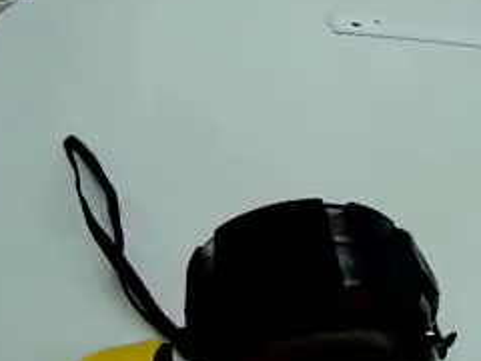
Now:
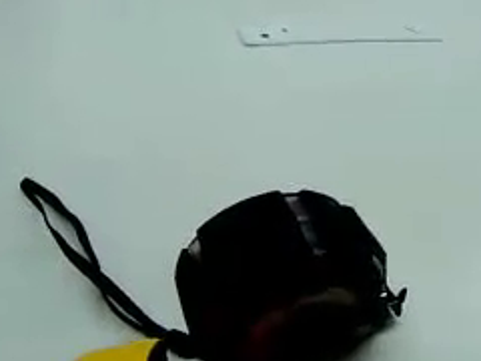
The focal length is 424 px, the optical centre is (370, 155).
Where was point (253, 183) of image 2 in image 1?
[303, 183]
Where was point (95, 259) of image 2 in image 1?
[119, 236]
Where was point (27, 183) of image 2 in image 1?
[70, 141]
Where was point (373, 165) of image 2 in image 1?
[447, 180]
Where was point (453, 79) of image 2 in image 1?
out of view
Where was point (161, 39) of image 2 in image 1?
[245, 15]
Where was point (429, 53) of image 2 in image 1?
out of view
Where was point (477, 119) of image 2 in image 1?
out of view
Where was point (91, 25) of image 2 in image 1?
out of view
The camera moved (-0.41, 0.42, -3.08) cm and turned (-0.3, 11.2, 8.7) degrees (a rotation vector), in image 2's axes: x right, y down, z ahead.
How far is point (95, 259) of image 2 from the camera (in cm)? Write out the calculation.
Match in image 1: (119, 236)
Lens distortion: too large to triangulate
Estimated depth ≈ 19.8 cm
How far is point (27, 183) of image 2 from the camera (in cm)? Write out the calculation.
Match in image 1: (70, 141)
Lens distortion: too large to triangulate
Estimated depth ≈ 22.3 cm
